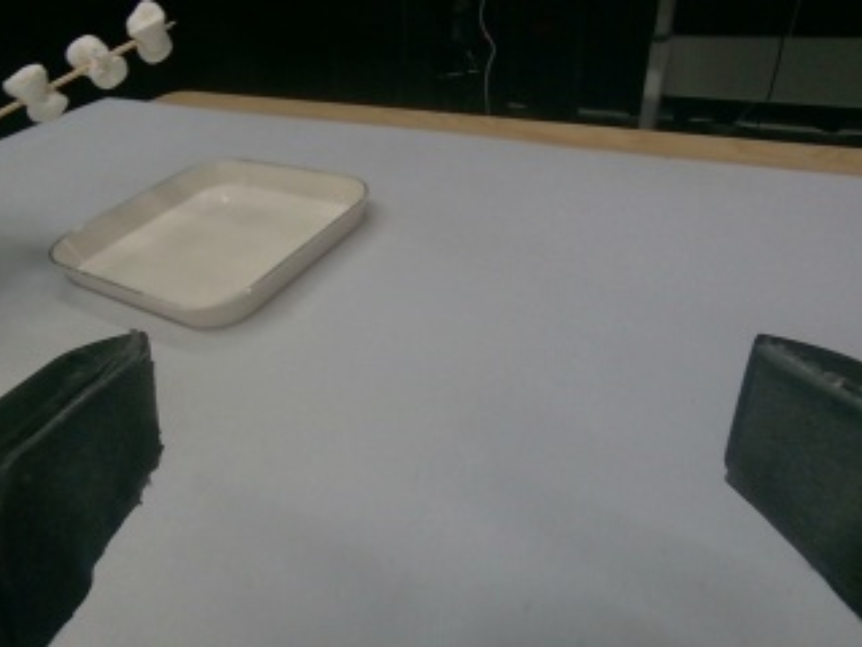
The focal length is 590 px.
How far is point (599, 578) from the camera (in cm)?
17.0
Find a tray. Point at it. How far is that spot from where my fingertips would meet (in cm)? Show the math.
Where the fingertips would meet: at (428, 357), depth ≈ 11.2 cm
Tray: at (197, 249), depth ≈ 35.2 cm
Forward = object depth − fingertip depth = 35.2 − 11.2 = 24.0 cm
Right of the fingertips ≈ -11.9 cm
Down from the fingertips ≈ -5.1 cm
Total distance = √(forward² + right² + down²) = √(24.0² + (-11.9)² + (-5.1)²) = 27.3 cm
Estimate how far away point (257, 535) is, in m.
0.194
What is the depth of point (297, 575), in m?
0.181
